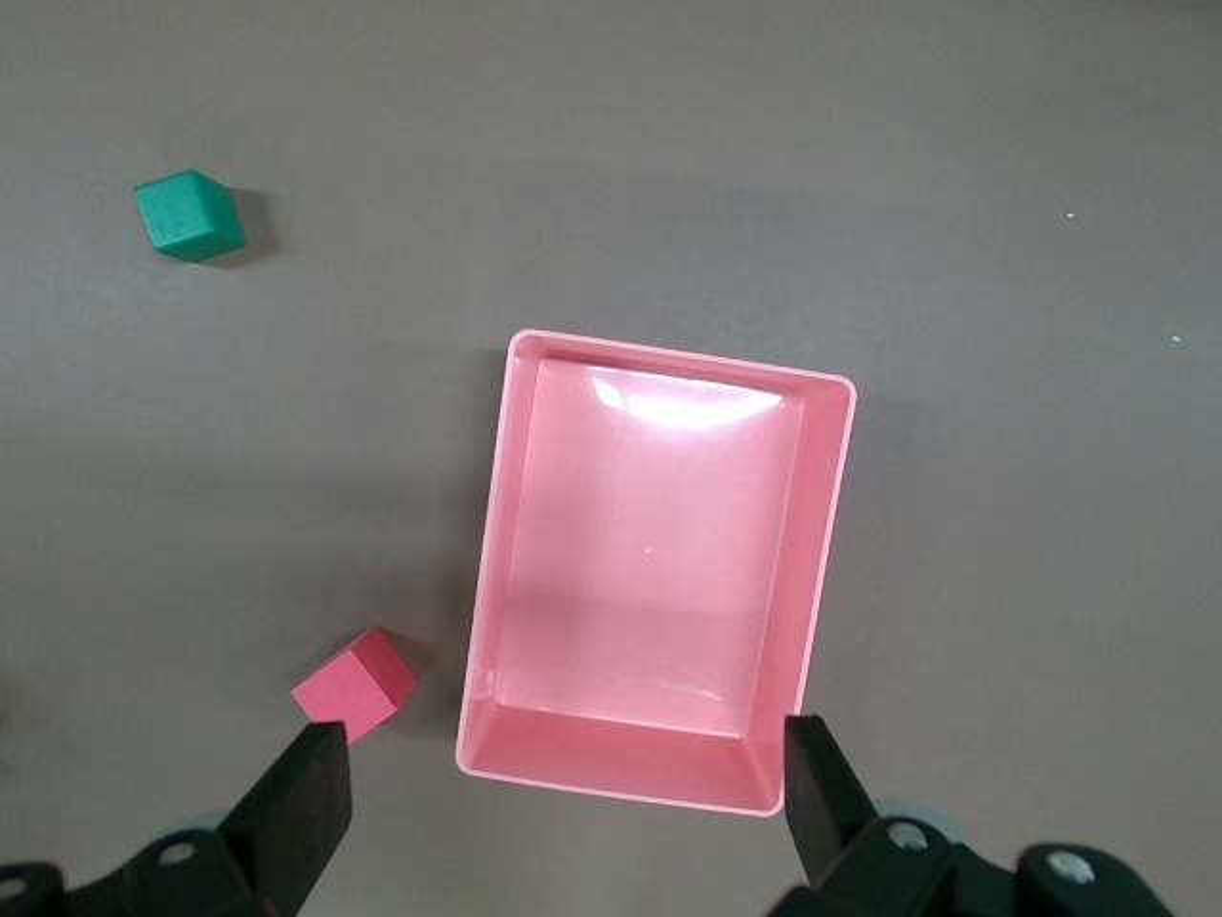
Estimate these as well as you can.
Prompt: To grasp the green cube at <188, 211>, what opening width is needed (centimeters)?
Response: 6 centimeters

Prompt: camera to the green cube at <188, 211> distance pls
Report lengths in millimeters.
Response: 547 millimeters

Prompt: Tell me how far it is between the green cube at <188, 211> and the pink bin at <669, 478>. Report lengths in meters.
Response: 0.42 meters

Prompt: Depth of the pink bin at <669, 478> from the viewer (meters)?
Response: 0.61 meters

